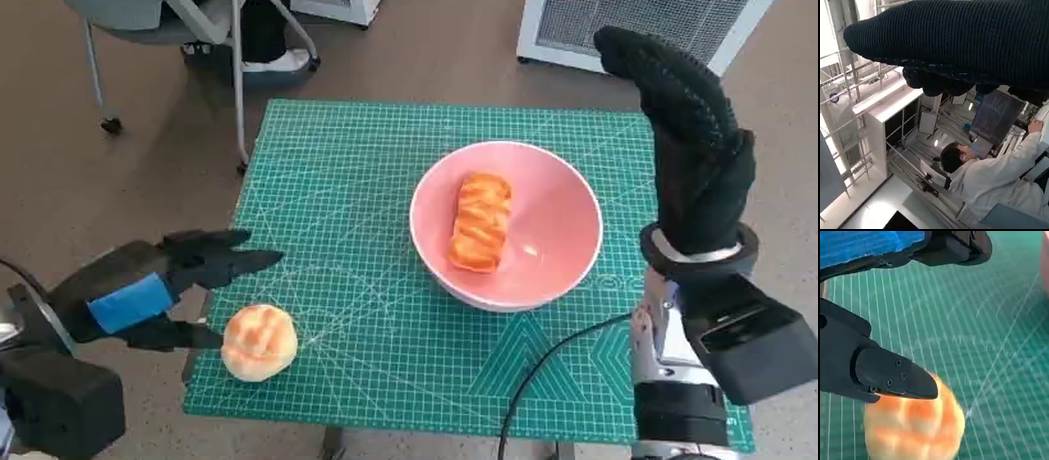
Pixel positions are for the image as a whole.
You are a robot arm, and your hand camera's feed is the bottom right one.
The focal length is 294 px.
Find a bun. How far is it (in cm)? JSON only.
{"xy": [914, 441], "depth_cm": 18.5}
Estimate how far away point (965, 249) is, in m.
0.116
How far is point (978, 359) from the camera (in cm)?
29.6
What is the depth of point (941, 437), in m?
0.189
